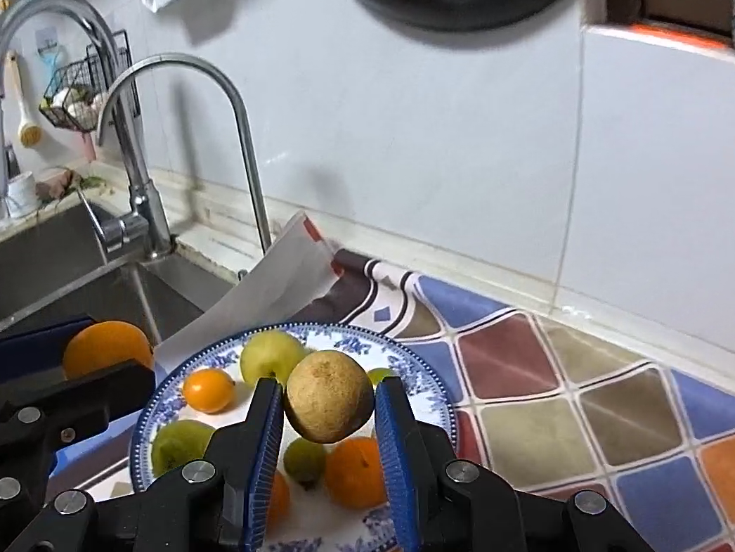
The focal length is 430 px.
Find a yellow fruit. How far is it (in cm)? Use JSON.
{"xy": [207, 390], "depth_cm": 28.6}
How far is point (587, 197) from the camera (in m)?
0.245
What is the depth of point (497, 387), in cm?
29.0
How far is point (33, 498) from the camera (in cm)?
7.1
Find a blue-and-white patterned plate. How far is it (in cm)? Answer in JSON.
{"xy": [324, 539], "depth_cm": 20.2}
